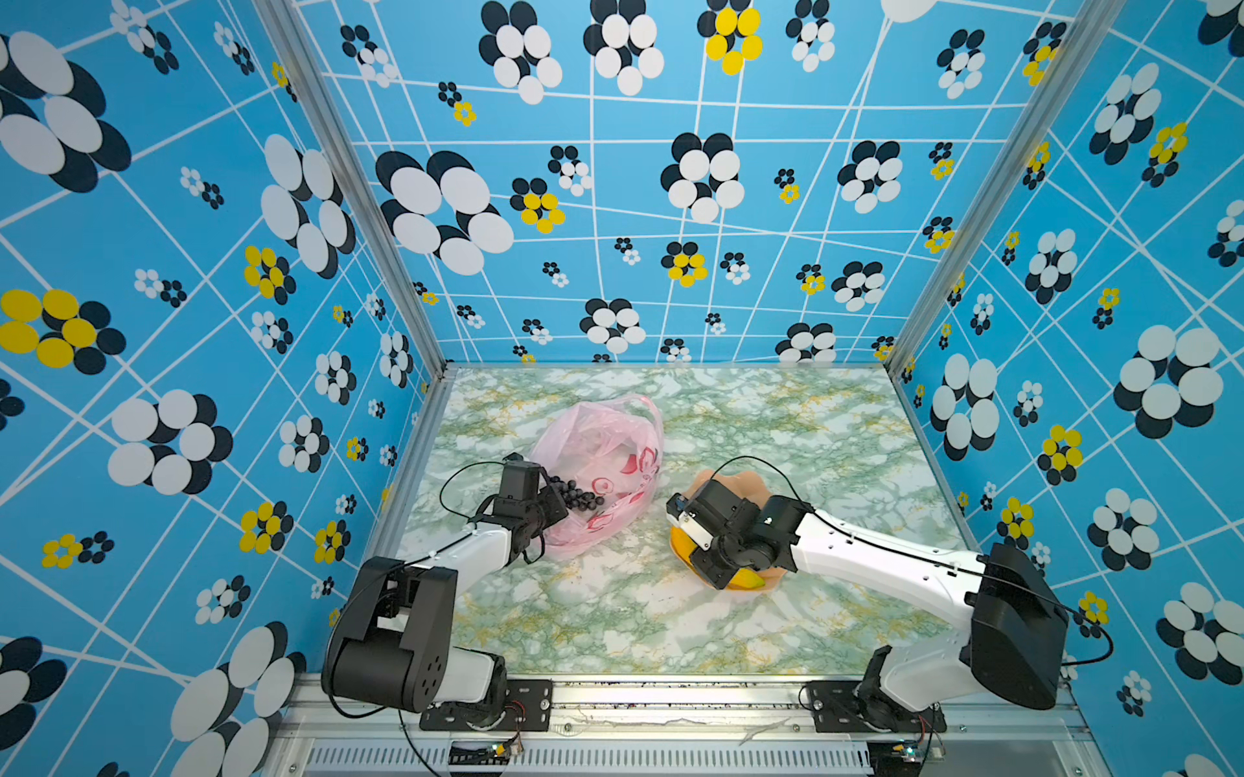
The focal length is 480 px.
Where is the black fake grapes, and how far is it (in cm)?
(575, 498), 95.1 cm
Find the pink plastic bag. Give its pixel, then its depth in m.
(611, 447), 1.051 m
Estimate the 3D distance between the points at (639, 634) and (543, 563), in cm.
22.0
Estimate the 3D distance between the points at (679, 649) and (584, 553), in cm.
24.2
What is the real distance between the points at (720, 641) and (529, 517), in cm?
39.1
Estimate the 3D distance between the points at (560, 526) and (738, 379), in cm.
59.0
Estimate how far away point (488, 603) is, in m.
0.855
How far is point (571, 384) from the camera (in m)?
1.190
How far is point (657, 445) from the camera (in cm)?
96.8
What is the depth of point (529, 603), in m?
0.857
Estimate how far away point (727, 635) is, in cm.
82.0
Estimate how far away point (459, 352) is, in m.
1.232
